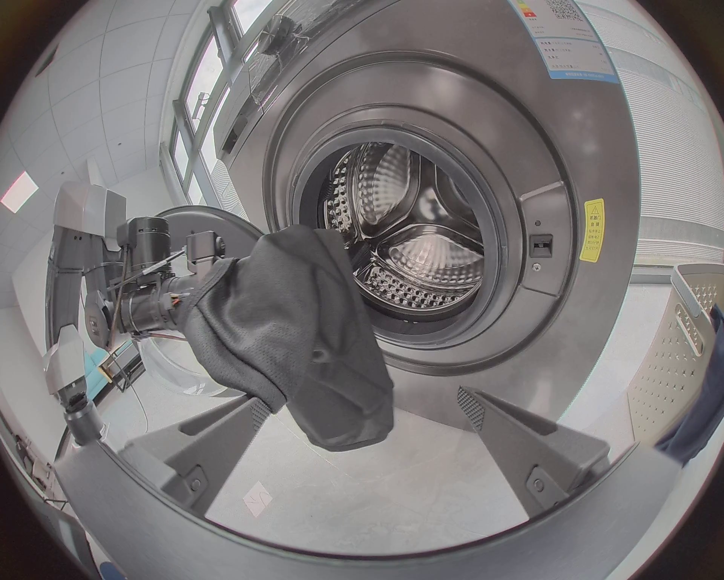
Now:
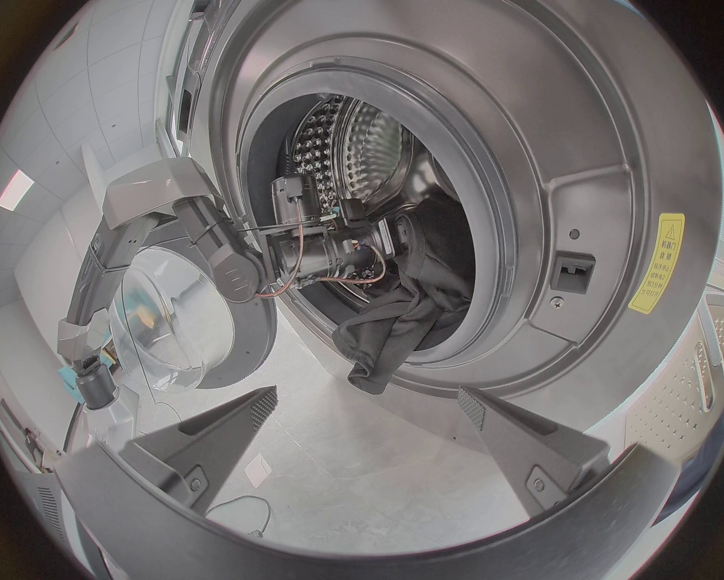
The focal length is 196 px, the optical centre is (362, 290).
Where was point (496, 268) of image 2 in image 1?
[496, 250]
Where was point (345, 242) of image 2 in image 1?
moved
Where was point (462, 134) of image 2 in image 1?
[474, 176]
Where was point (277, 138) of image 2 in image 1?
[330, 167]
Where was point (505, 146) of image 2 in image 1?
[496, 182]
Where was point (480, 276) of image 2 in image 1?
[487, 257]
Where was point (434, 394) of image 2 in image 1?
[455, 374]
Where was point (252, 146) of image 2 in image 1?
[314, 171]
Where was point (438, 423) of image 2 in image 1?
[457, 411]
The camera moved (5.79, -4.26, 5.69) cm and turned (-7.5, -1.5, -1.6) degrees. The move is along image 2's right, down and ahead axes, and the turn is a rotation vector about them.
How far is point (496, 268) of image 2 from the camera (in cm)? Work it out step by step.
Same point in image 1: (496, 250)
Lens distortion: too large to triangulate
Depth ≈ 9.8 cm
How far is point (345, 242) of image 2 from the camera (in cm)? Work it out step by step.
Same point in image 1: it moved, so can't triangulate
Depth ≈ 21.3 cm
